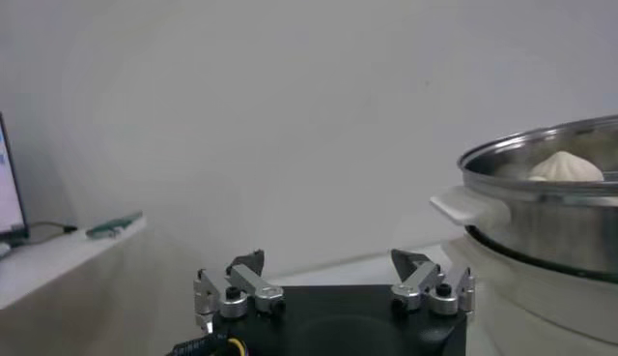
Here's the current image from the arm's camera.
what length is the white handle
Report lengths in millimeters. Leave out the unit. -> 78
